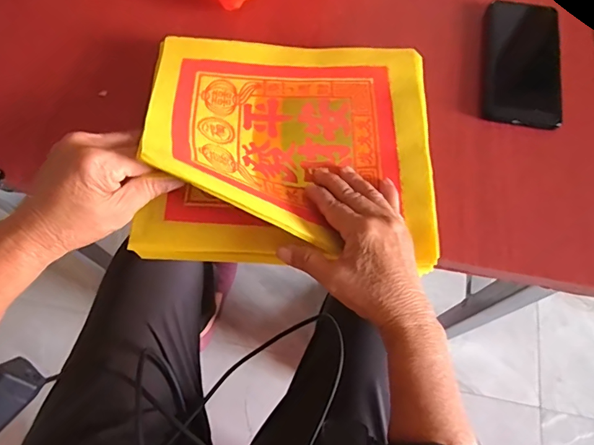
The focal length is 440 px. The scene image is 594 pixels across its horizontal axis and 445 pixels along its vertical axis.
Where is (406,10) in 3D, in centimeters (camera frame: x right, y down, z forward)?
(12.4, -24.2, 50.1)

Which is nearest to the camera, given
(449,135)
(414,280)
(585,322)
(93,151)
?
(93,151)

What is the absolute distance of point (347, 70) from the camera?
1.459 feet

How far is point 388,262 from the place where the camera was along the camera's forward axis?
0.326 m

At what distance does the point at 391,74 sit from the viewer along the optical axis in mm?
439

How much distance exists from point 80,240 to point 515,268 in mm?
353

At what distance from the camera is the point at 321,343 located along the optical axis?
46.7 cm

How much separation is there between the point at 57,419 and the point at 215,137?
0.980ft

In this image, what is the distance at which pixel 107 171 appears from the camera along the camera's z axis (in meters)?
0.287

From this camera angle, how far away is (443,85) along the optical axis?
464 millimetres

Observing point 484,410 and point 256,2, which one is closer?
point 256,2

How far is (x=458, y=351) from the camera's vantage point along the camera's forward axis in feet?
3.022

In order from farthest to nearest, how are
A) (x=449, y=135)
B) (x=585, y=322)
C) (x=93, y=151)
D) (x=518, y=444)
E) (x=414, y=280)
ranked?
(x=585, y=322), (x=518, y=444), (x=449, y=135), (x=414, y=280), (x=93, y=151)

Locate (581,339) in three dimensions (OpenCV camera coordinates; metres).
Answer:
(0.579, 0.238, 0.911)

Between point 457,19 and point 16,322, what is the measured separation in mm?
1033

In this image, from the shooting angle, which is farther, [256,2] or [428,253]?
[256,2]

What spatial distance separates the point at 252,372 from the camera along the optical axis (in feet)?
2.874

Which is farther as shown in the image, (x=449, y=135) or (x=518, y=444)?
(x=518, y=444)

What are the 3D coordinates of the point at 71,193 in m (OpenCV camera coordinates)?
(-0.147, -0.019, 0.282)

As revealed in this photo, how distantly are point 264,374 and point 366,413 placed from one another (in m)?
0.497

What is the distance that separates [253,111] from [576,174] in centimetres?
31.3

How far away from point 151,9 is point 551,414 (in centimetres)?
96.3

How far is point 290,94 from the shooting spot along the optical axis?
0.435m
